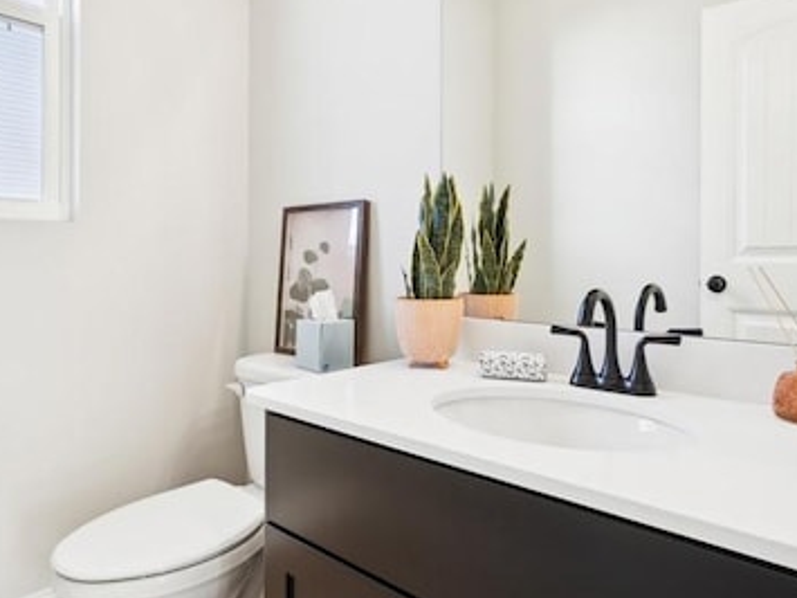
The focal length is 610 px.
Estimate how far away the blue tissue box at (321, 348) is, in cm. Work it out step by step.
Opposite edges: (294, 345), (355, 344)
True size ≈ 16.0 cm
Size in pixels = √((355 - 294)² + (345 - 344)²) = 61 px
Distance from the camera = focal length × true size / size in pixels = 610 × 16.0 / 61 = 160.0 cm
